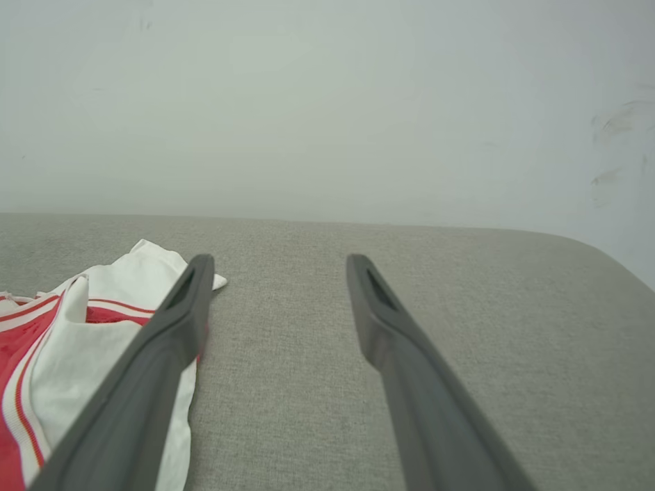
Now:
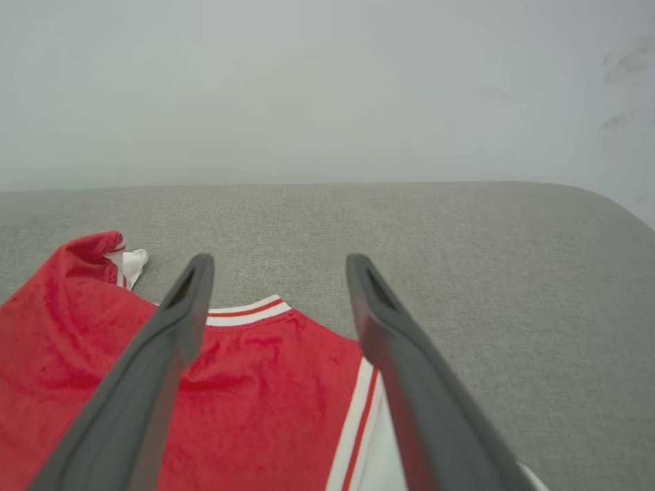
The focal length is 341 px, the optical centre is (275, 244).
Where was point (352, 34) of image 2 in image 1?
[359, 88]
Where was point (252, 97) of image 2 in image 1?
[264, 138]
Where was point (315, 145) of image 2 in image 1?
[320, 186]
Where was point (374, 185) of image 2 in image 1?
[376, 226]
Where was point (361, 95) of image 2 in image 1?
[366, 143]
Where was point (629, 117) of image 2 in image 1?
[617, 174]
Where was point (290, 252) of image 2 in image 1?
[296, 285]
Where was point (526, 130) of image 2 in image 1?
[520, 182]
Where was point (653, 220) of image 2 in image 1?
[644, 272]
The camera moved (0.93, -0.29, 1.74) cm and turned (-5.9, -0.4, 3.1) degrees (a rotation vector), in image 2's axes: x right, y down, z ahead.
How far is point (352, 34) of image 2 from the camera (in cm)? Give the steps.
In image 1: (359, 88)
Lens distortion: small
Corrected for the turn = (359, 88) rotated by (5.9, 0.4, -3.1) degrees = (356, 38)
Shift in x = 356 - 352 = 4 px, too small to triangulate
Estimated depth ~ 47.2 cm
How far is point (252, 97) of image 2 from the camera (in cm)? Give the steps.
In image 1: (264, 138)
Lens distortion: small
Corrected for the turn = (264, 138) rotated by (5.9, 0.4, -3.1) degrees = (259, 99)
Shift in x = 259 - 252 = 7 px, too small to triangulate
Estimated depth ~ 53.5 cm
